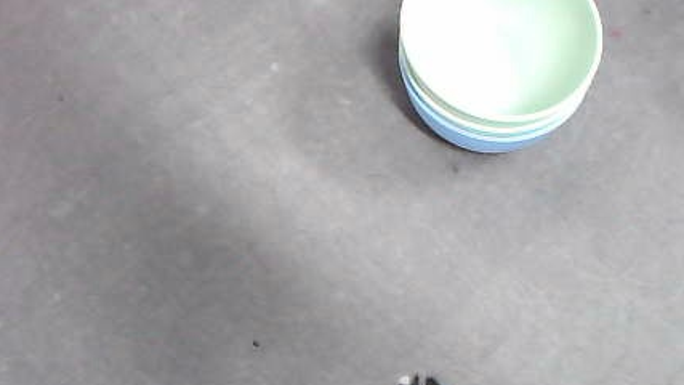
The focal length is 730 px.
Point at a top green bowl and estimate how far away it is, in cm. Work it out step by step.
Position in the image: (500, 29)
Opposite edges: (401, 32), (601, 32)
Span in pixels = 601 - 401 = 200 px
Actual span ~ 14.9 cm
Distance from the camera = focal length * actual span / span in pixels = 730 * 14.9 / 200 = 54.4 cm
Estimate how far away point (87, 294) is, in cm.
49.2
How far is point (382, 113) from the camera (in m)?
0.560
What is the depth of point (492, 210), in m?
0.535
